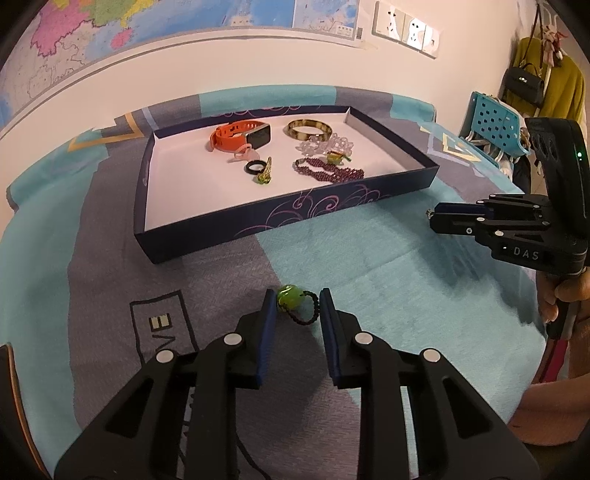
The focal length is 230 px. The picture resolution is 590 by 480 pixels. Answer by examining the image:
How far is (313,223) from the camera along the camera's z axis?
0.580ft

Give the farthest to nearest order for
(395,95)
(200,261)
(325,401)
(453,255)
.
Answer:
1. (395,95)
2. (453,255)
3. (200,261)
4. (325,401)

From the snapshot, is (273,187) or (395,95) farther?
(395,95)

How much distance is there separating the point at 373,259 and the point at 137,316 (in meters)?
0.167

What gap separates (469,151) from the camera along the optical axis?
1.194ft

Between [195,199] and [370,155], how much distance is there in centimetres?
21.2

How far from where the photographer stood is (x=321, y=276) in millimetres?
147

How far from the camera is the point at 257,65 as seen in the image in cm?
29.1

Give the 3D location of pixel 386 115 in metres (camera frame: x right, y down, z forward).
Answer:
(0.214, -0.294, 0.453)

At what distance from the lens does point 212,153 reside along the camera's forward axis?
0.231 m

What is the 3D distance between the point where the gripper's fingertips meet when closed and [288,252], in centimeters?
3.7

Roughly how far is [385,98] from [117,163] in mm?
533

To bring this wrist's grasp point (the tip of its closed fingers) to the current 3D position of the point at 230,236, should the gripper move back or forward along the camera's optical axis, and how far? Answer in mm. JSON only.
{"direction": "forward", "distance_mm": 24}

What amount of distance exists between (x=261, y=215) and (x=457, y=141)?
0.507 meters

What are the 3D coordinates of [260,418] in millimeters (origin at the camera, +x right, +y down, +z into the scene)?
(-18, 90, 86)

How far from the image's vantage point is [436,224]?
17.1 cm

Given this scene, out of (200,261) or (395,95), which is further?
(395,95)

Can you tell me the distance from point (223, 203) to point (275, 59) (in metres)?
0.296

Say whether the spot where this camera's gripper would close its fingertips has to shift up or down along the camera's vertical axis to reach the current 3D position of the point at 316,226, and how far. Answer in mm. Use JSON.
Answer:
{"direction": "up", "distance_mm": 44}

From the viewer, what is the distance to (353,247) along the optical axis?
0.542 feet

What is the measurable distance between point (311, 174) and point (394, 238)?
0.100 meters

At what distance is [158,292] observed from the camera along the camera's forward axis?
4.91 inches

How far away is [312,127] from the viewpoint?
0.301 metres

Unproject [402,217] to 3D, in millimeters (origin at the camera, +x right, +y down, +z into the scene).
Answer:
(98, -19, 193)

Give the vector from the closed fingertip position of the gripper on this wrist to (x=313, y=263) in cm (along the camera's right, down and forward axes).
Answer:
(1.2, -1.8, 2.2)

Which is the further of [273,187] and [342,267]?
[273,187]

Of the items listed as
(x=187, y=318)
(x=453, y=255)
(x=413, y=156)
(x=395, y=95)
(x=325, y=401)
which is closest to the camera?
(x=325, y=401)
